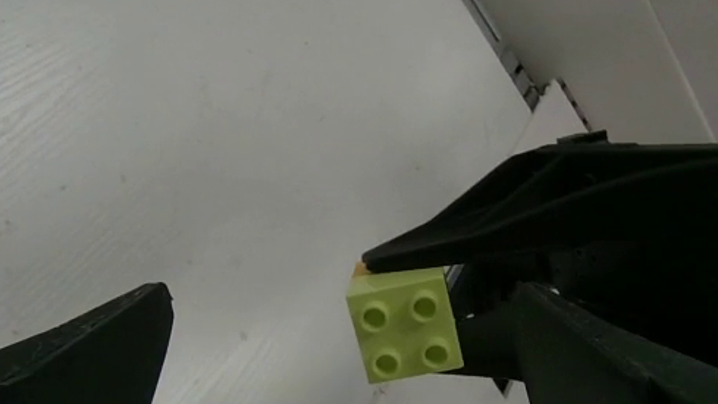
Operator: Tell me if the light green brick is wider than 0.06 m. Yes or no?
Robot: No.
